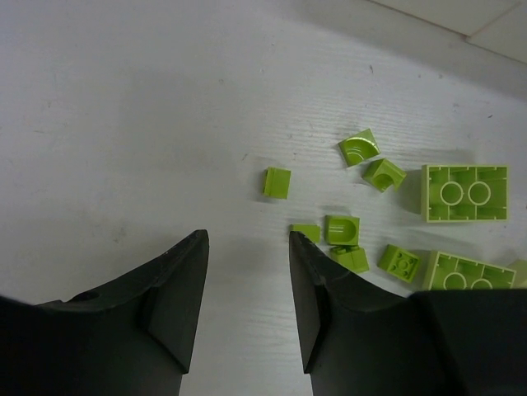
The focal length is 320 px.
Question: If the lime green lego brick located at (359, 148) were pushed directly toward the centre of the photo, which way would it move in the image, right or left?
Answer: left

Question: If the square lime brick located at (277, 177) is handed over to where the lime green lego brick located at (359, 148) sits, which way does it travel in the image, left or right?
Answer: right

